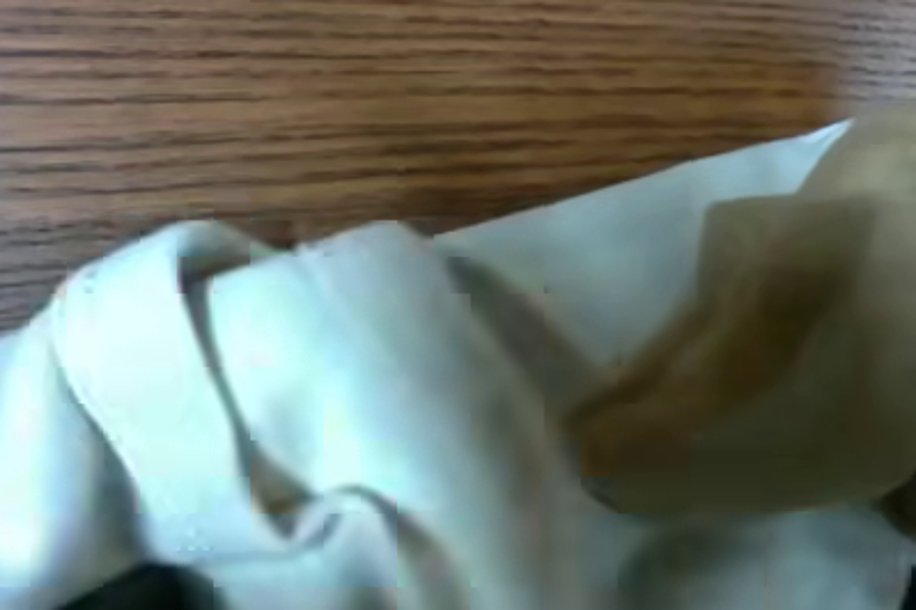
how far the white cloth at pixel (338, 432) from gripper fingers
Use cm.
Approximately 3.6 centimetres.
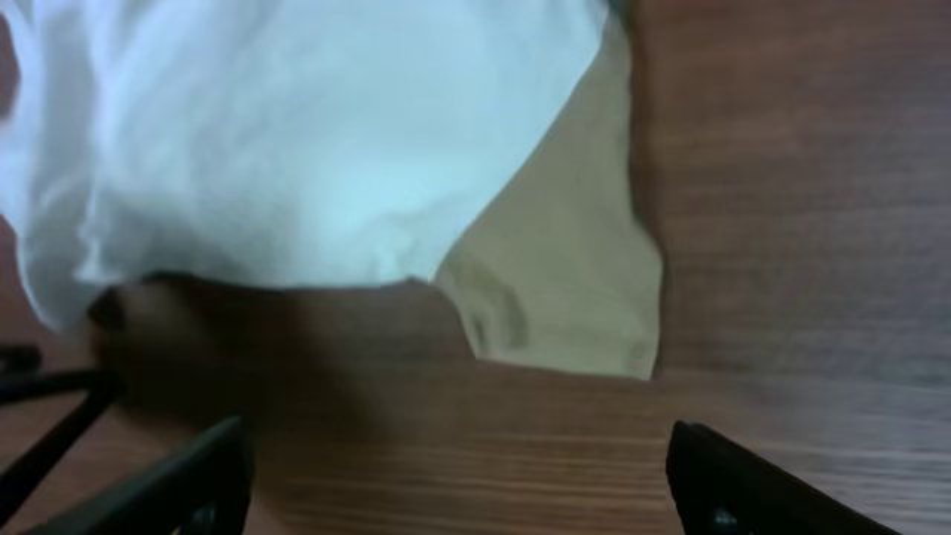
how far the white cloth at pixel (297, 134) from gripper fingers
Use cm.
Approximately 18.6 centimetres.
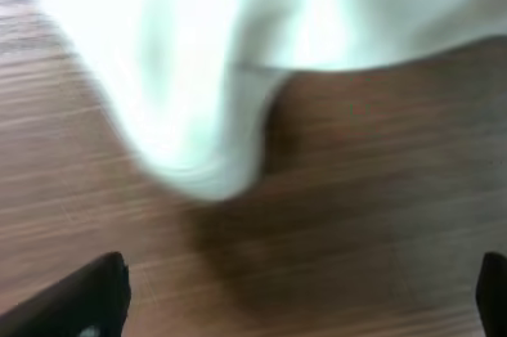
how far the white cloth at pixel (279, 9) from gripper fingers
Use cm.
Approximately 6.5 centimetres.
